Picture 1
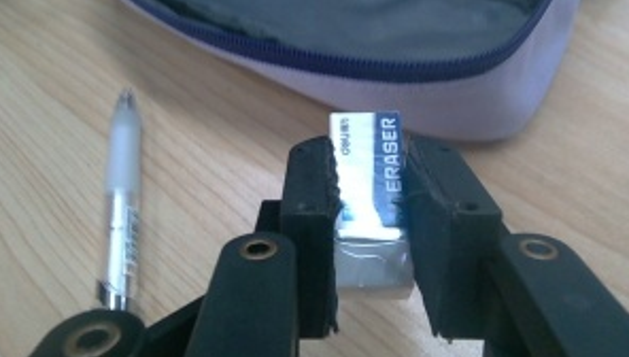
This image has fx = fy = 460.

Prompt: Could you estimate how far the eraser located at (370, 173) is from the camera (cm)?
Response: Approximately 8.9 cm.

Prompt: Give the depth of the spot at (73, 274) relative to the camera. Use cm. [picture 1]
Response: Approximately 15.5 cm.

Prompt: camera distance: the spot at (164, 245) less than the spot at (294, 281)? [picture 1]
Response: No.

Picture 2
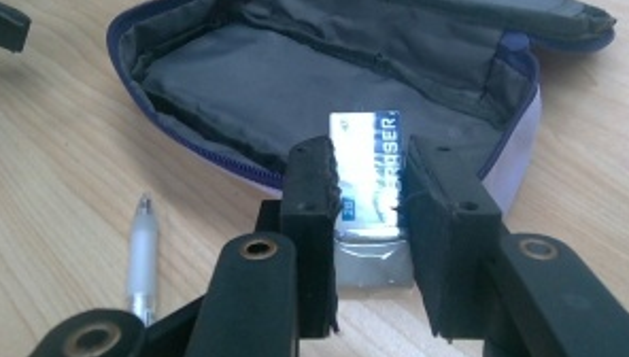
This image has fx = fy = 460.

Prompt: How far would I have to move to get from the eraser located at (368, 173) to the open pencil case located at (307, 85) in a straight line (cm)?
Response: Approximately 17.1 cm.

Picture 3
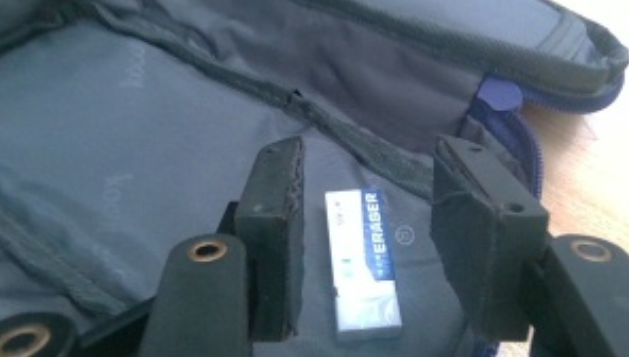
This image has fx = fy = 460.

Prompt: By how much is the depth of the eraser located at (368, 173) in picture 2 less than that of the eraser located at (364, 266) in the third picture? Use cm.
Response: 3.9 cm.

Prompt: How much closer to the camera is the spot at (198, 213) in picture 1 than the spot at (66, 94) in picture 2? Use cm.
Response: 12.2 cm.

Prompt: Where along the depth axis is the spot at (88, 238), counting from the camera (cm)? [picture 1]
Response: Approximately 16.2 cm.

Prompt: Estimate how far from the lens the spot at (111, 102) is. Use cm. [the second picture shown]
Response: Approximately 27.5 cm.

